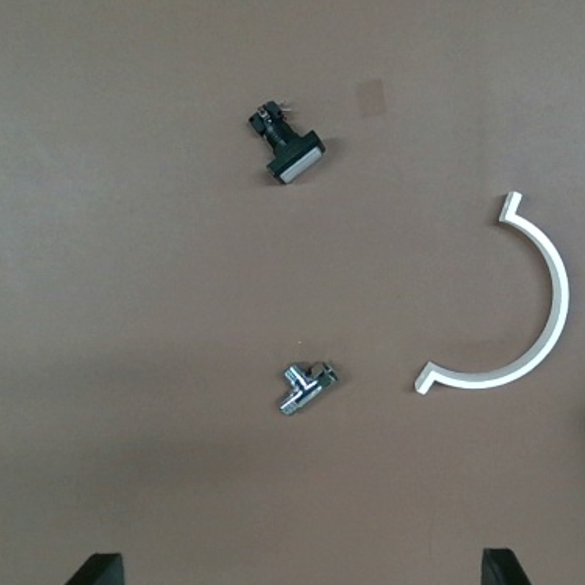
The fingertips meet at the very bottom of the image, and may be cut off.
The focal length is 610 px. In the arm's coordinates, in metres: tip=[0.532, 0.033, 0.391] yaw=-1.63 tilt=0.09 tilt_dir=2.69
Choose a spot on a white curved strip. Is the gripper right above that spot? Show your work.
White curved strip: at (524, 364)
Where the gripper would land: (349, 328)
Error right in the picture: about 0.158 m
Error up in the picture: about -0.032 m
Picture right, in the arm's axes = (cos(yaw), sin(yaw)) = (cos(-1.63), sin(-1.63)) = (-0.059, -0.998)
Picture up, in the arm's axes = (-sin(yaw), cos(yaw)) = (0.998, -0.059)
Move = error right * picture right + error up * picture up = 0.158 * (-0.059, -0.998) + (-0.032) * (0.998, -0.059) = (-0.041, -0.156) m
Target = tip + move = (0.532, 0.033) + (-0.041, -0.156) = (0.491, -0.123) m
Length of the move = sqrt((-0.041)^2 + (-0.156)^2) = 0.161 m
Lined up (within 0.02 m)? 0.161 >= 0.02, so no
